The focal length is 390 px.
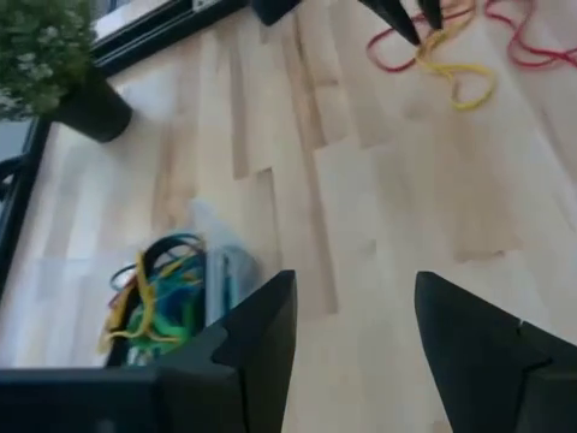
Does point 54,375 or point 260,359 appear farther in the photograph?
point 260,359

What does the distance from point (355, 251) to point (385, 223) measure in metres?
0.032

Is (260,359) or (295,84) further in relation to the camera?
(295,84)

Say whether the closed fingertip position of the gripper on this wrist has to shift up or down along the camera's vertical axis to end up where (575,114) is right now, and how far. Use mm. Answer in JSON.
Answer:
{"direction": "up", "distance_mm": 95}

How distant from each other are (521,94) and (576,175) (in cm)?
8.2

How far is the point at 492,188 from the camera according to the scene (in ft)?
0.888

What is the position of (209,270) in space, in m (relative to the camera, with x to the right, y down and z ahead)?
(-0.050, 0.034, 0.255)

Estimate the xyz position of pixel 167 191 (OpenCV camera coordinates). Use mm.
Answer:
(-129, -26, 431)

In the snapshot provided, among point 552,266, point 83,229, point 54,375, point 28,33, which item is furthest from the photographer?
point 83,229

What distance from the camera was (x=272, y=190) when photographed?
14.37 inches

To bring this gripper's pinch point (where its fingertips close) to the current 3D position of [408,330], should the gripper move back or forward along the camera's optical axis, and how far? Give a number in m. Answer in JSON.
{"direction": "forward", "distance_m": 0.148}

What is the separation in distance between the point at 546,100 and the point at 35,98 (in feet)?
1.496

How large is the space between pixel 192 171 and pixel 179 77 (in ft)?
0.541

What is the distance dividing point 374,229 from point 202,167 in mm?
208

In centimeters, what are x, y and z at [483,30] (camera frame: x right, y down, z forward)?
(17.5, -16.7, 33.5)

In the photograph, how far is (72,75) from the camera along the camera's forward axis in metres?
0.411

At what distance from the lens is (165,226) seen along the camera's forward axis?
40.9cm

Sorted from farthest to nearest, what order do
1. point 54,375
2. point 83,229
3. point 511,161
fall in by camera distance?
point 83,229 > point 511,161 > point 54,375

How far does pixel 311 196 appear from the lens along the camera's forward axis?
0.341 meters

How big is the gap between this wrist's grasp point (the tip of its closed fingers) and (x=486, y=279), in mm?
180

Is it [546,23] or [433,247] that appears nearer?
[433,247]

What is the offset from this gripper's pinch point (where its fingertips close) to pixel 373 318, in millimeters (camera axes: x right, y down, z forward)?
(41, 52, 163)

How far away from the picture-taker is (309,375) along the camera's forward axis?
0.899 feet

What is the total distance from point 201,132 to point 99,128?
14.6 cm

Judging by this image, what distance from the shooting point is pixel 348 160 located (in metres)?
0.341

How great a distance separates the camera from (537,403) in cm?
5.2

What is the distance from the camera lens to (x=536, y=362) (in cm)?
5.6
